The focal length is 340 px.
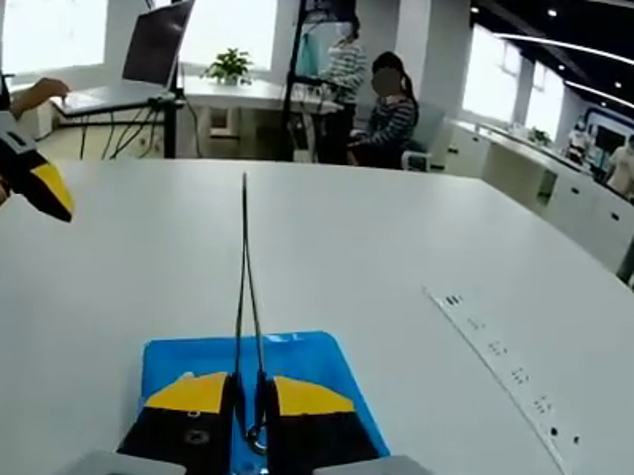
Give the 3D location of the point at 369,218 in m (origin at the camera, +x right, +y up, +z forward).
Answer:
(0.084, 0.030, 0.533)

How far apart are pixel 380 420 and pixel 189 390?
177 mm

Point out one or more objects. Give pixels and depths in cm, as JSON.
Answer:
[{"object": "blue container", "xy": [318, 355], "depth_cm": 21.5}]

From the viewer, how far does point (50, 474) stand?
0.369ft

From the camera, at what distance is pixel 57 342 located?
199mm

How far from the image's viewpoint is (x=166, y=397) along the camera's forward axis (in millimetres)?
82

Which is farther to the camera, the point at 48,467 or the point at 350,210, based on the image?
the point at 350,210

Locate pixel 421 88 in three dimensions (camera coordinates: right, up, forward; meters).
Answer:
(1.327, 1.749, 3.627)

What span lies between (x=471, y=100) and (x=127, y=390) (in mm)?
5375

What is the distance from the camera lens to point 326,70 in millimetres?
1690

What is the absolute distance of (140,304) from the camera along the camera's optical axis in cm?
26.6

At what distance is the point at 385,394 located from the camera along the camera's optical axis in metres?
0.24

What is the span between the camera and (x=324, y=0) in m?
1.50

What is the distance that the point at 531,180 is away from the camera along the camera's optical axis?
253.7 cm

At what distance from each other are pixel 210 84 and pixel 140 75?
193.7 cm

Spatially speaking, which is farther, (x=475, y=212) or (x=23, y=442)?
(x=475, y=212)

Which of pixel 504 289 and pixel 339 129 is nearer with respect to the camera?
pixel 504 289

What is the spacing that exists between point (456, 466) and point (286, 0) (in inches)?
182.93
